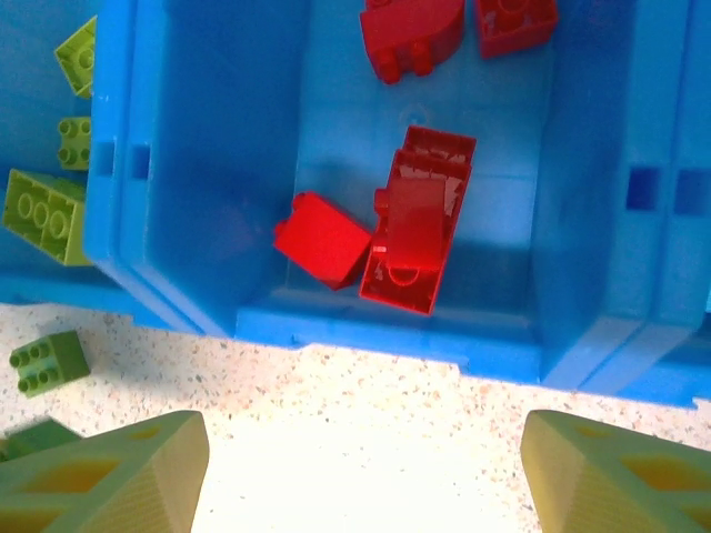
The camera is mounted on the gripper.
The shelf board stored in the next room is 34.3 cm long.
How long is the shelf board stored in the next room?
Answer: 34.3 cm
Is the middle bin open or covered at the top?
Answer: The middle bin is open at the top.
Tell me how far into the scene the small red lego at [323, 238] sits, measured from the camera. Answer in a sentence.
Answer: The camera is 20.2 centimetres from the small red lego at [323, 238].
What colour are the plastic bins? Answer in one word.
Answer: Blue
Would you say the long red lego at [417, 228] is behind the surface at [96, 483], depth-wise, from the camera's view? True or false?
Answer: true
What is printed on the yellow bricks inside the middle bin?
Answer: The bricks in that bin are red, not yellow.
